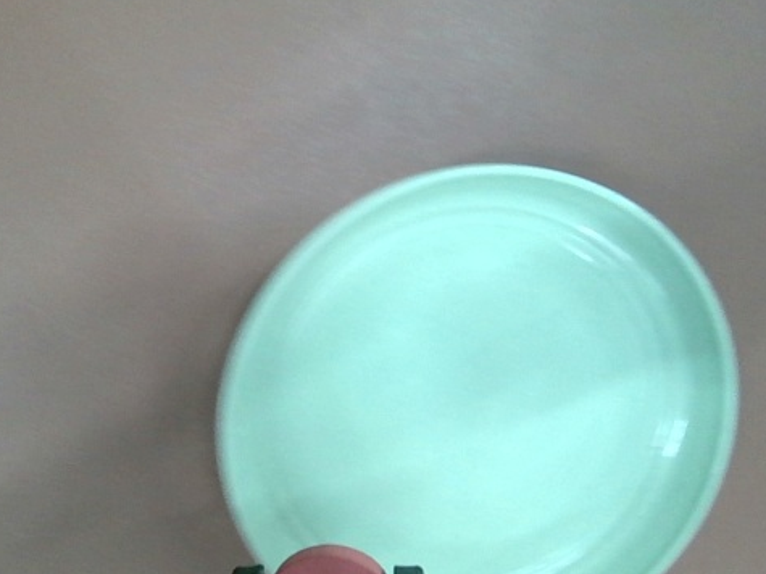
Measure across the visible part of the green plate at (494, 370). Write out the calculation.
Real size ≈ 19.8 cm
Opposite edges: (251, 308), (718, 485)
Size in the image = √((718 - 251)² + (485 - 308)²) = 499 px
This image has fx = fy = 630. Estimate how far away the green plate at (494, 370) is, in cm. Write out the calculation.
Depth = focal length × real size / size in the image = 630 × 19.8 / 499 = 25.0 cm
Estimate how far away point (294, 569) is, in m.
0.15
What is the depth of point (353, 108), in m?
0.23
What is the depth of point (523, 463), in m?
0.27
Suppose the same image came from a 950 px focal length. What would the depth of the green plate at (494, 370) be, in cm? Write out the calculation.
Depth = focal length × real size / size in the image = 950 × 19.8 / 499 = 37.7 cm
